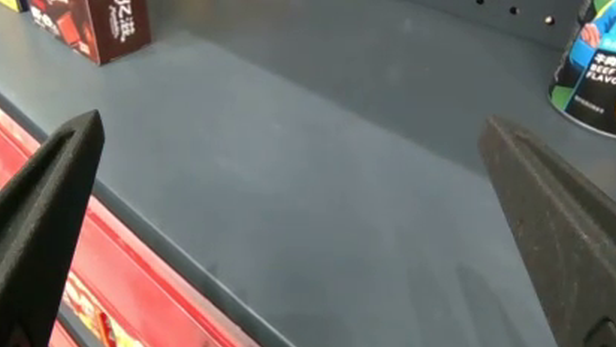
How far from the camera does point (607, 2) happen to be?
25.5 centimetres

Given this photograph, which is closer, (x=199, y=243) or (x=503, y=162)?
(x=503, y=162)

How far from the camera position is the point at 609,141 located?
0.281 m

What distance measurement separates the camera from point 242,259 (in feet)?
0.660

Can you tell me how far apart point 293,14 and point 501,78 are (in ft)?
0.488

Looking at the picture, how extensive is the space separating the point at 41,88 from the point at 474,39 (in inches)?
11.21

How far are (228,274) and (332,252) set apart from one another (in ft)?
0.144

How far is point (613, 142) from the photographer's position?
280mm

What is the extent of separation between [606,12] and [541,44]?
0.121m

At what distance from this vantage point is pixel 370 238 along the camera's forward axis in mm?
214

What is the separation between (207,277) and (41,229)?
0.113 metres

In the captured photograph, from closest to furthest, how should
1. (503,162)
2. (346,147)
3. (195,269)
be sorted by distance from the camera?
(503,162)
(195,269)
(346,147)

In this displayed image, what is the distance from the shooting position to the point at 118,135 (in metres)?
0.249

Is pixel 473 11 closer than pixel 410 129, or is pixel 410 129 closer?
pixel 410 129

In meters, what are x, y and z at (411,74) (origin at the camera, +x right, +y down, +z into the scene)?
(0.064, -0.062, 0.308)

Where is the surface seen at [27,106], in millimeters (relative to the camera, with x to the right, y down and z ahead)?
(-159, -37, 261)

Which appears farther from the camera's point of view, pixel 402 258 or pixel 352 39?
pixel 352 39

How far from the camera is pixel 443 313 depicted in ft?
0.629

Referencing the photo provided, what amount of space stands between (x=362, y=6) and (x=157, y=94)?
178 millimetres

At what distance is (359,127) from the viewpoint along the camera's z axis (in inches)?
10.51

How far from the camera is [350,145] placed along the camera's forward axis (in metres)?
0.256

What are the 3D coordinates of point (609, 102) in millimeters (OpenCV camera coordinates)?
(162, -39, 278)

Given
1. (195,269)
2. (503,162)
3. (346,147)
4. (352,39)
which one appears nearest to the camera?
(503,162)
